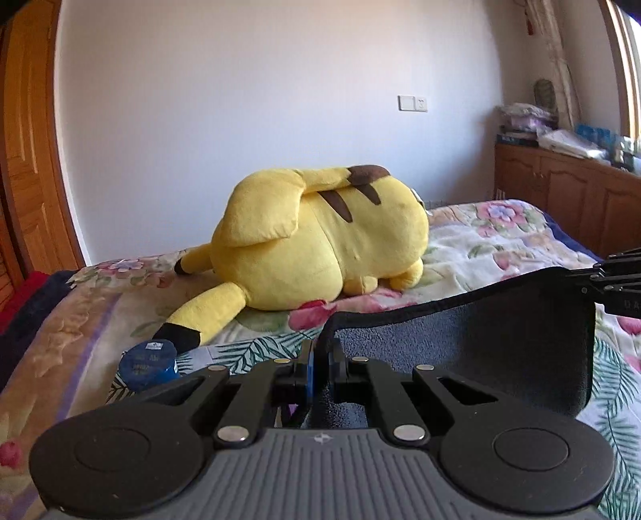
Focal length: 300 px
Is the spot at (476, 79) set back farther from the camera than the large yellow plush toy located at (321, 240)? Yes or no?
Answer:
yes
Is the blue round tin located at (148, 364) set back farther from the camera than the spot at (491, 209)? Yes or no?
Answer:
no
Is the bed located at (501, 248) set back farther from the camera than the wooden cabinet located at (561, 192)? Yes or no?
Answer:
no
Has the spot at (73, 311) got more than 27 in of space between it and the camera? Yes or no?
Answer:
no
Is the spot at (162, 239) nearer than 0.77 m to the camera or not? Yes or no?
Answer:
no
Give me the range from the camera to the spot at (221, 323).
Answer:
39.4 cm
